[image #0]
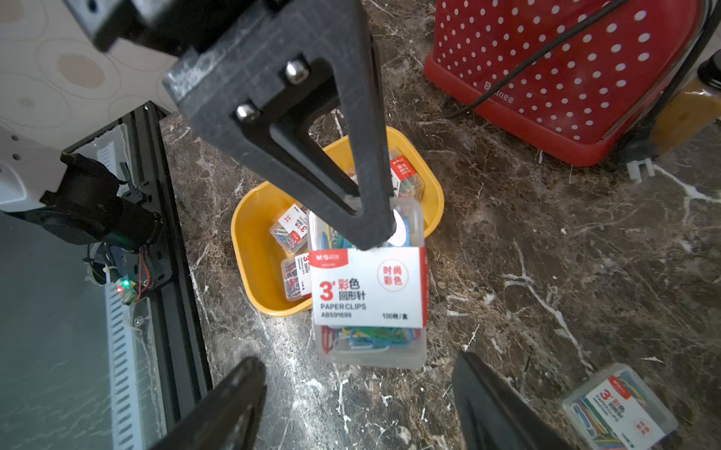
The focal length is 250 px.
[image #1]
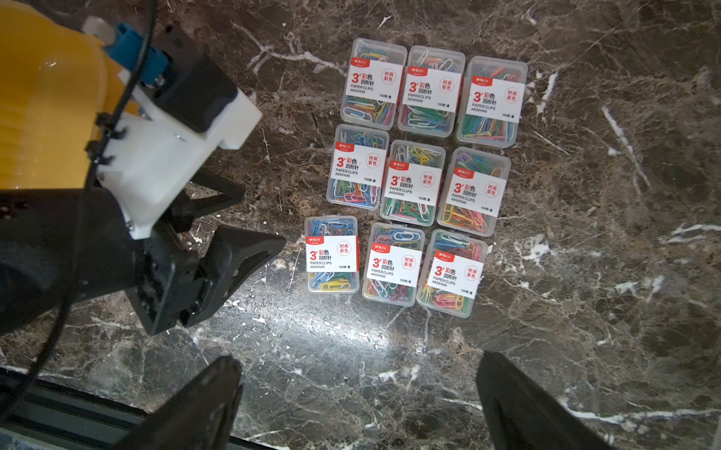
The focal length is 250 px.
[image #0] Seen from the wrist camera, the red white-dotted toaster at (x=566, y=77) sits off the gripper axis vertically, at 10 cm up.
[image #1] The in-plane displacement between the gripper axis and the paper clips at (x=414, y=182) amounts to 5 cm right and 2 cm up.
